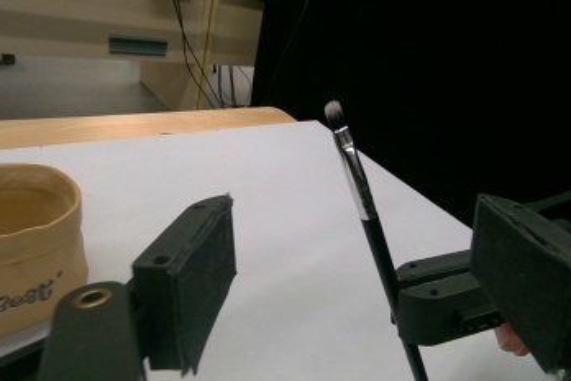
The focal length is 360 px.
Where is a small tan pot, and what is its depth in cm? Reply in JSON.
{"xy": [18, 247], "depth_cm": 17.8}
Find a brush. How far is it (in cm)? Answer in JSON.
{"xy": [355, 173], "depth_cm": 10.4}
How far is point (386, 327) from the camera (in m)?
0.297
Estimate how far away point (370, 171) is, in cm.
52.6
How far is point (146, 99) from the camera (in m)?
1.817
